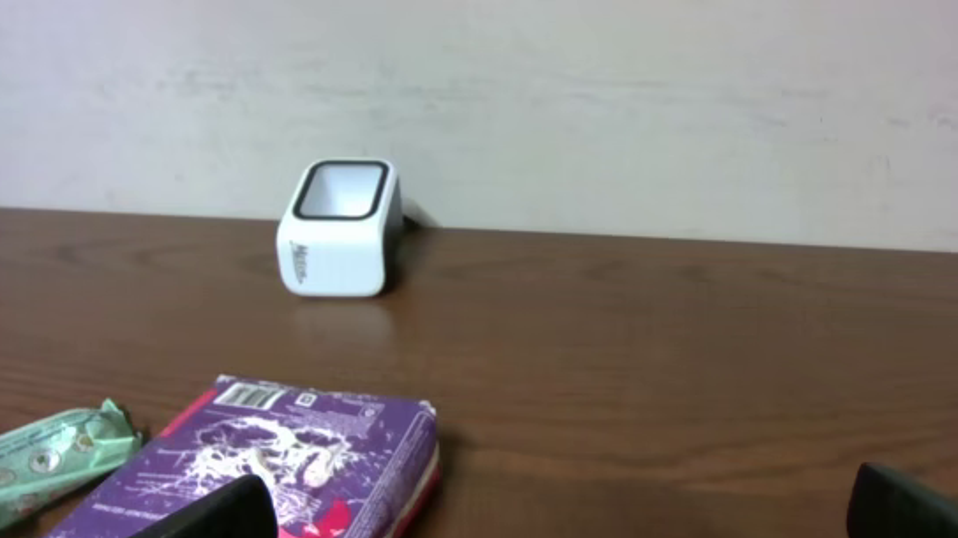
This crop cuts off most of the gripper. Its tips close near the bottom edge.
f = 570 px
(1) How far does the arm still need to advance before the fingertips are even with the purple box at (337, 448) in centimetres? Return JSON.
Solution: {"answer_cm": 13.3}
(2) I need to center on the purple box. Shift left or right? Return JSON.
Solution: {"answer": "left"}
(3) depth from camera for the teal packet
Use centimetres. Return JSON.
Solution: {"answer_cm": 28.7}
